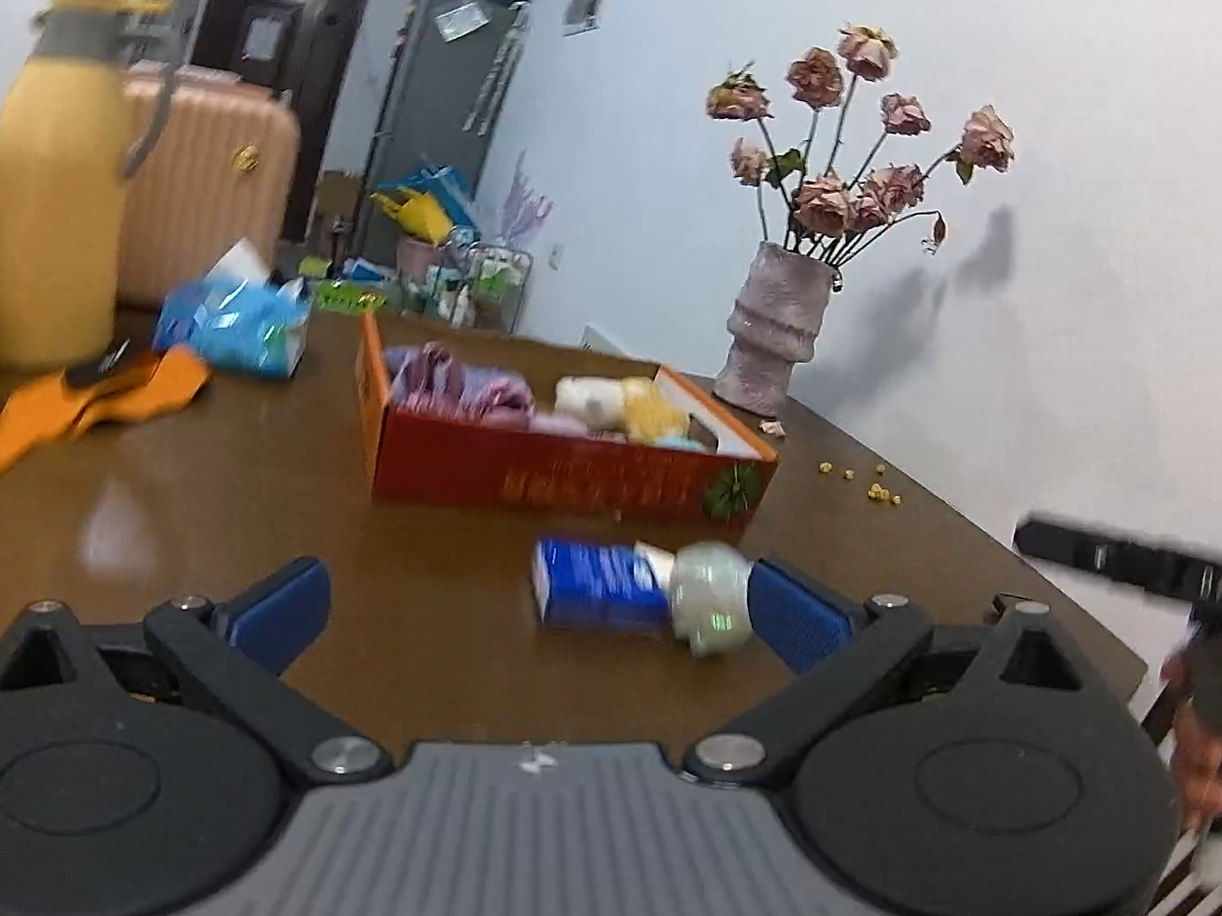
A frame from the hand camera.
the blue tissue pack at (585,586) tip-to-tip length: 7.7 centimeters
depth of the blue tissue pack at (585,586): 36.2 centimeters
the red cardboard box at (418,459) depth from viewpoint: 42.2 centimeters
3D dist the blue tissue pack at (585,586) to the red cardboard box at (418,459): 13.7 centimeters
